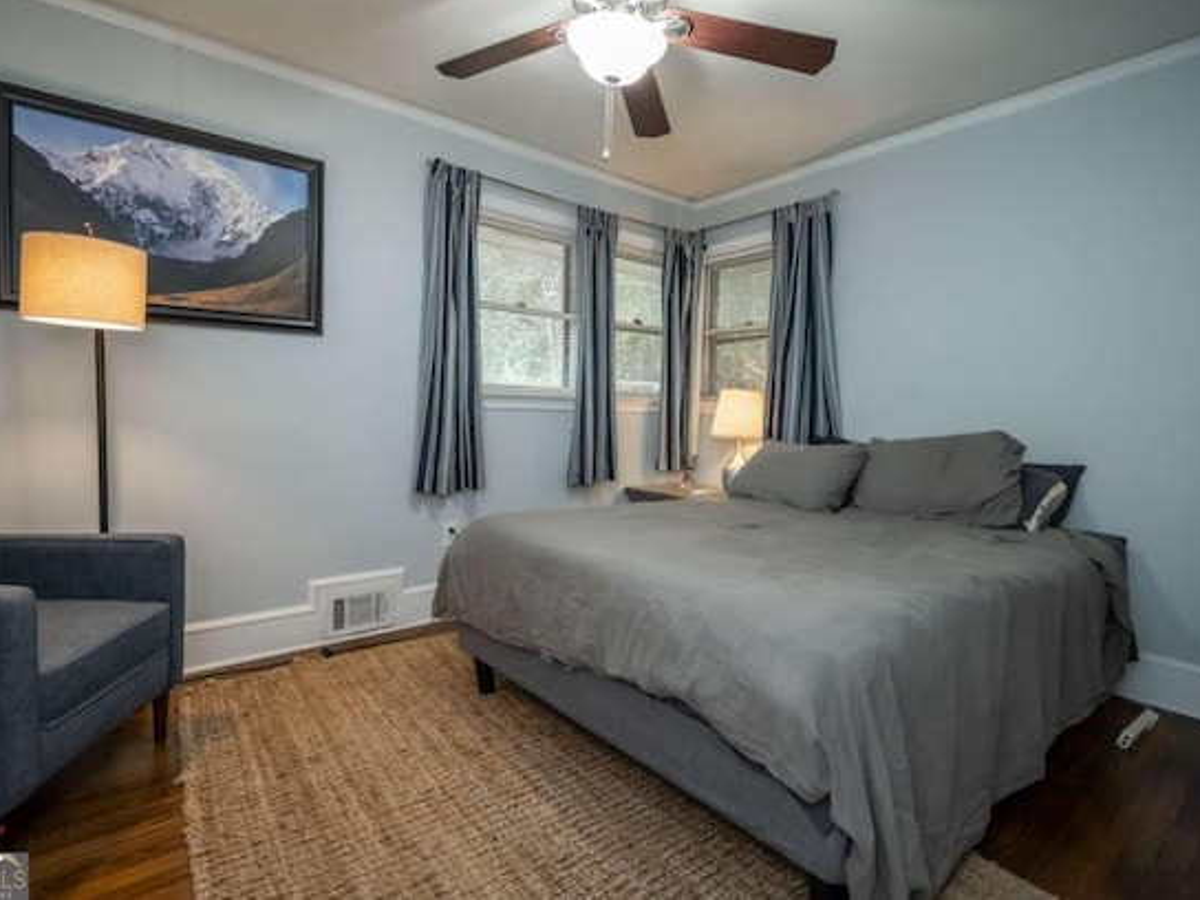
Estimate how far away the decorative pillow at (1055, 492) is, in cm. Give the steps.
Edge pixels: (1042, 463), (1042, 530)
Actual size ≈ 27.1 cm
Apparent size = 530 - 463 = 67 px
Focal length ≈ 610 px
Depth = focal length * actual size / apparent size = 610 * 27.1 / 67 = 246.7 cm
